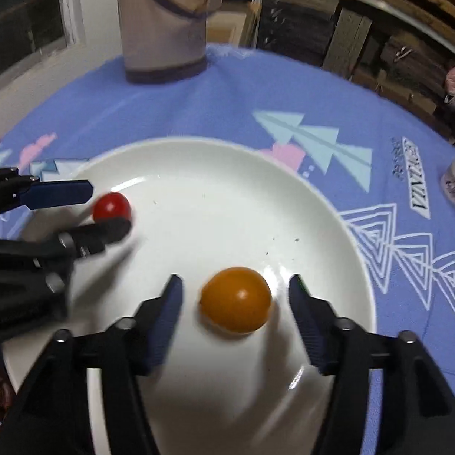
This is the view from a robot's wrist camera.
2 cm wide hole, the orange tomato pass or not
no
